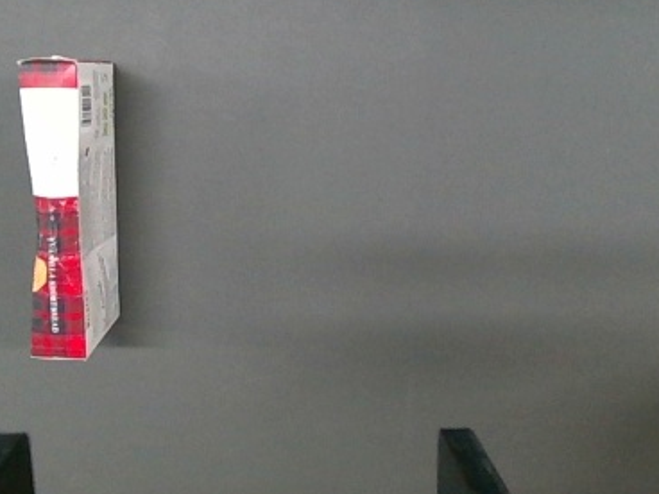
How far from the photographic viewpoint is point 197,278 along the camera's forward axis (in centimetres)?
55.9

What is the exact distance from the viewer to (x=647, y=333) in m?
0.594

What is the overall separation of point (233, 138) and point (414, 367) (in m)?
0.242

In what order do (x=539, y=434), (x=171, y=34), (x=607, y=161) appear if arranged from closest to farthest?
(x=171, y=34) → (x=607, y=161) → (x=539, y=434)

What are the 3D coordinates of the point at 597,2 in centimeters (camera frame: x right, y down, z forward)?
(19.9, -18.3, 52.3)

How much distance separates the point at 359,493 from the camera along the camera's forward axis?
61.7 cm

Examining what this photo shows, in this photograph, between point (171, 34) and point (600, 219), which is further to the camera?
point (600, 219)

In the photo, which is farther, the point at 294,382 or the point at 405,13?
the point at 294,382

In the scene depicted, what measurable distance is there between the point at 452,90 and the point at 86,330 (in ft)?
1.052

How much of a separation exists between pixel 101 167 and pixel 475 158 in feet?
0.932

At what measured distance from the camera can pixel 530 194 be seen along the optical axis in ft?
1.833

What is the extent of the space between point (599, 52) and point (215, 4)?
11.47 inches

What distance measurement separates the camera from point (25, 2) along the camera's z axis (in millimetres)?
492

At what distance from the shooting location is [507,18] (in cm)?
52.1

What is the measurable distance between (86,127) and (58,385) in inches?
9.51

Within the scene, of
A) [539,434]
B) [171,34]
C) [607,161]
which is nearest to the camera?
[171,34]

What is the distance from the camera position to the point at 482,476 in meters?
0.122

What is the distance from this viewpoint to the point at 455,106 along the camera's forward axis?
21.14 inches

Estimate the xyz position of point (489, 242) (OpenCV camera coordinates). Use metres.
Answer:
(0.127, -0.004, 0.567)

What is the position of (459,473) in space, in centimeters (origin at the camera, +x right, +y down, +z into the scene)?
(2.2, 3.9, 12.4)

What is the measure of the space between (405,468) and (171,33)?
41.1 cm

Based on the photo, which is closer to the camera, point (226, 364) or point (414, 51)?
point (414, 51)

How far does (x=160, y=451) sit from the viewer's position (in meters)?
0.595
